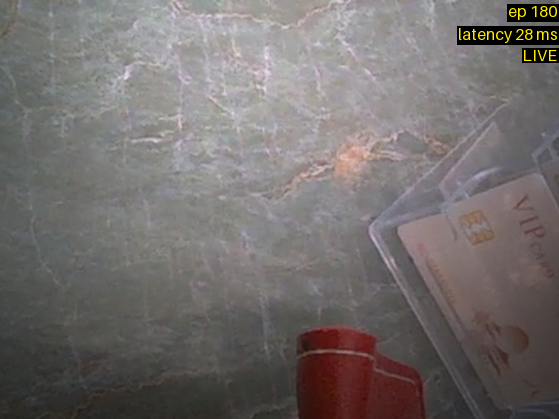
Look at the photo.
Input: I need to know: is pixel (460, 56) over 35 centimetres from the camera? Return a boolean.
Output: False
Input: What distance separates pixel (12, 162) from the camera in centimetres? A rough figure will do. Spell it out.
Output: Seventeen centimetres
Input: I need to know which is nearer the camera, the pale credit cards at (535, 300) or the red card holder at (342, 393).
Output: The red card holder
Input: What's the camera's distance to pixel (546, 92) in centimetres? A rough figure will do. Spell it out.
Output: Thirty centimetres
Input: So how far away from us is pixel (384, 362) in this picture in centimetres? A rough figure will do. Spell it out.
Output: Twelve centimetres
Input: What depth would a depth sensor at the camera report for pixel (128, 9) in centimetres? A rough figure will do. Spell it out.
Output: Twenty centimetres
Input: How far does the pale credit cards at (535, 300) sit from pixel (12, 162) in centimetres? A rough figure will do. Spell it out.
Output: Seventeen centimetres
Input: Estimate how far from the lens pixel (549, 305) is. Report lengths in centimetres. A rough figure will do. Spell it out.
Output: Twenty-two centimetres
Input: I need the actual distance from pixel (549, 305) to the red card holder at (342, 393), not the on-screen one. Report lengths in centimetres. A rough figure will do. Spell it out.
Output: Sixteen centimetres
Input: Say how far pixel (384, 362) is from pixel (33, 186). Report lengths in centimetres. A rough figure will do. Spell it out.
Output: Ten centimetres
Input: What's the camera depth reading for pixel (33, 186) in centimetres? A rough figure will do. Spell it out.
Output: Seventeen centimetres
